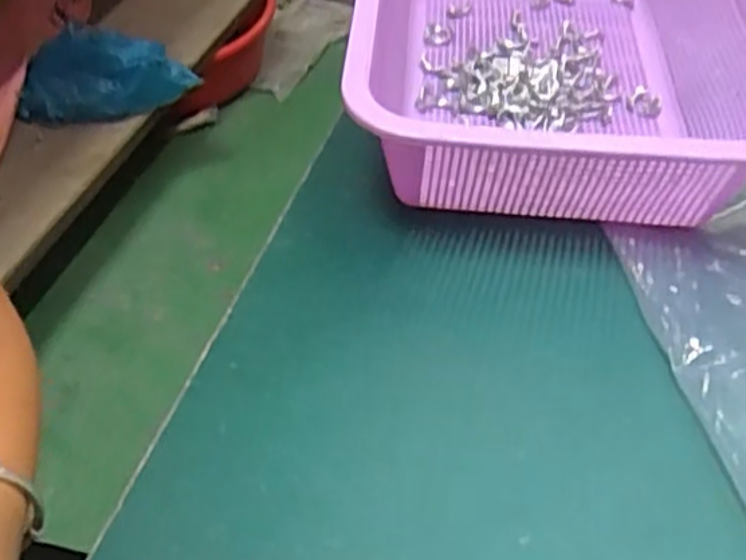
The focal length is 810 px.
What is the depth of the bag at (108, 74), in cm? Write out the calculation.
Edge pixels: (23, 81), (201, 81)
Actual size: about 28.9 cm
Size in pixels = 201 - 23 = 178 px
Depth = focal length * actual size / size in pixels = 810 * 28.9 / 178 = 131.5 cm
